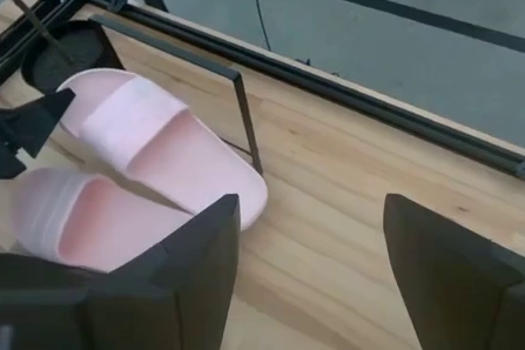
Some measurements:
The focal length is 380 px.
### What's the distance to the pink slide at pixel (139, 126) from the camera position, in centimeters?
approx. 41.1 centimeters

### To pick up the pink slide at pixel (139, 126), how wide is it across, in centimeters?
approx. 9.6 centimeters

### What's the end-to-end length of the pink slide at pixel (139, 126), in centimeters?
approx. 25.4 centimeters

